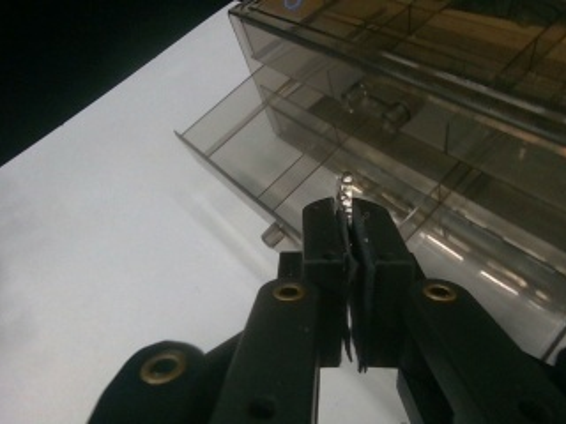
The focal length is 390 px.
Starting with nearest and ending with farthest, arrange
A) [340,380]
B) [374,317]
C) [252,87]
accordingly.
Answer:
[374,317] → [340,380] → [252,87]

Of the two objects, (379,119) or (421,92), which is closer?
(421,92)

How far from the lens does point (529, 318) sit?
0.184m

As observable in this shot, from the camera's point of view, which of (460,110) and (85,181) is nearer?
(460,110)

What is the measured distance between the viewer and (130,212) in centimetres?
31.1

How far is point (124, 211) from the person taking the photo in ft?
1.030

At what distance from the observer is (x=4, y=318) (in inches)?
11.17

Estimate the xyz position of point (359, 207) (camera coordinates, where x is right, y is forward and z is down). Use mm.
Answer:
(21, 104, -1)

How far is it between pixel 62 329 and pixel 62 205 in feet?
0.397

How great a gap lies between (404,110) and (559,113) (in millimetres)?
60

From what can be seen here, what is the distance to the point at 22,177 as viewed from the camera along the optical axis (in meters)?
0.381

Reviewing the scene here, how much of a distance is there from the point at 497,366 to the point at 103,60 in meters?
0.540

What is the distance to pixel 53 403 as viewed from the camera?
0.234m

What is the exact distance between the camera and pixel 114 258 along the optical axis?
0.942 ft

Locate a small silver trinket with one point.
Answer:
[347, 188]

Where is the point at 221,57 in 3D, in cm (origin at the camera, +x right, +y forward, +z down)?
(-6.4, 41.1, -16.4)

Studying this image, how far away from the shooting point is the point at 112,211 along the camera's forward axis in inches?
12.52

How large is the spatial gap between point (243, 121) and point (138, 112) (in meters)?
0.172
